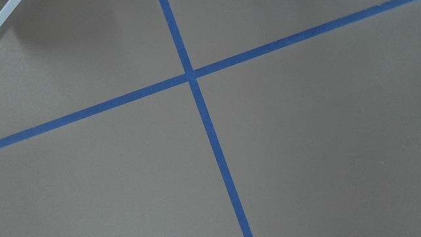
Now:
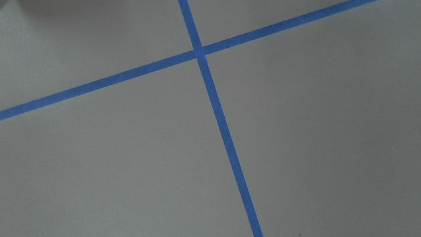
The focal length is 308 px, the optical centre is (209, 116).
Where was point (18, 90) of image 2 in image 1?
[18, 118]
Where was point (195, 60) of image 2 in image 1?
[187, 83]
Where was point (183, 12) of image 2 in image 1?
[174, 38]
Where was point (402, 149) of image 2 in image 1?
[391, 162]
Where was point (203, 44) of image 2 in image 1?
[194, 68]
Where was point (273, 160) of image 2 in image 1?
[266, 178]
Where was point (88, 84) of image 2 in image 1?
[84, 110]
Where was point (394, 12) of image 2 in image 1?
[378, 30]
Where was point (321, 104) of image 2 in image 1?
[310, 122]
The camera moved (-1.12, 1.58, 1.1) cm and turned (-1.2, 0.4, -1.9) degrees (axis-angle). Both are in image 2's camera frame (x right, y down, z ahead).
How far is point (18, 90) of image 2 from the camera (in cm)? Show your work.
In image 1: (18, 118)
Lens distortion: small
With the camera's turn undone = (18, 118) rotated by (1.2, -0.4, 1.9) degrees = (15, 105)
Parallax in y = 105 - 90 = 15 px
Pixels from centre = 105 - 116 = -11 px
Depth = (focal length × move down - pixels from centre × move ahead) / parallax = (308 × 1.58 - (-11) × 1.1) / 15 = (486.64 - (-12.1)) / 15 = 498.74 / 15 = 33.2 cm
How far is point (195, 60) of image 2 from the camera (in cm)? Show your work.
In image 1: (187, 83)
Lens distortion: small
With the camera's turn undone = (187, 83) rotated by (1.2, -0.4, 1.9) degrees = (186, 76)
Parallax in y = 76 - 60 = 16 px
Pixels from centre = 76 - 116 = -40 px
Depth = (focal length × move down - pixels from centre × move ahead) / parallax = (308 × 1.58 - (-40) × 1.1) / 16 = (486.64 - (-44)) / 16 = 530.64 / 16 = 33.2 cm
